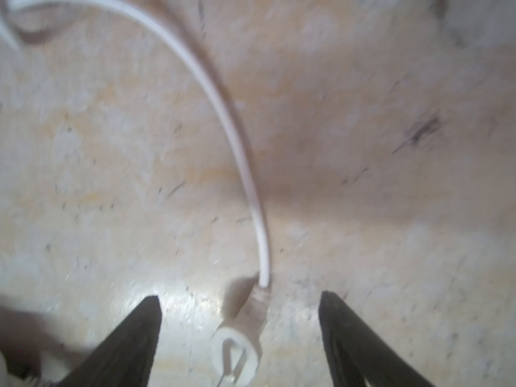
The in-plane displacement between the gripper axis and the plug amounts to 0.3 cm to the left and 6.1 cm down.
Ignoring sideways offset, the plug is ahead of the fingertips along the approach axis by 2.3 cm.
